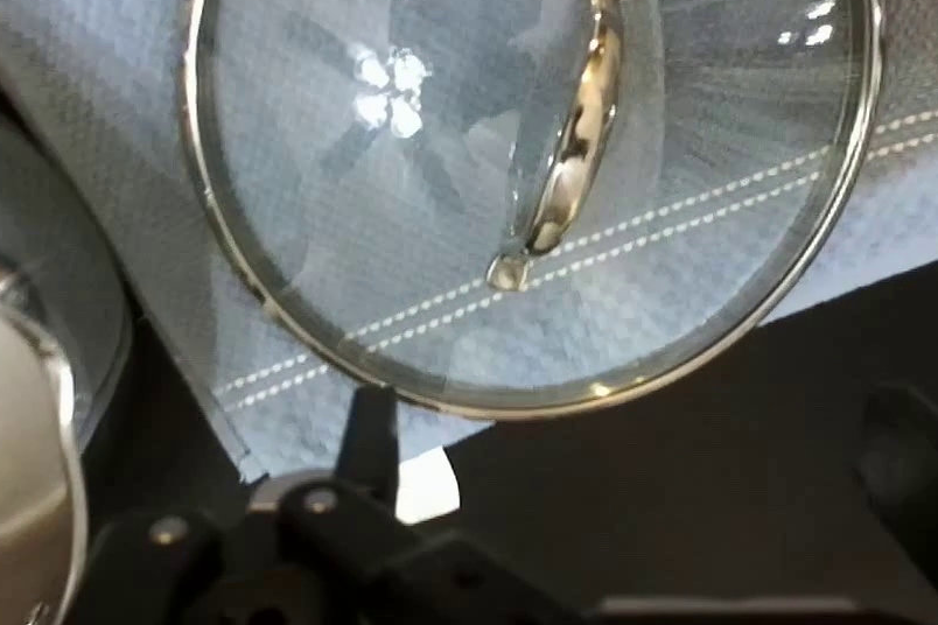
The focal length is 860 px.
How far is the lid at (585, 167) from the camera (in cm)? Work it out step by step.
True size ≈ 24.9 cm
Opposite edges: (196, 167), (858, 167)
Apparent size = 858 - 196 = 662 px
Depth = focal length · true size / apparent size = 860 · 24.9 / 662 = 32.3 cm
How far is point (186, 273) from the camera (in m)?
0.33
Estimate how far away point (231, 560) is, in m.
0.11
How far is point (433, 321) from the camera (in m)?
0.35
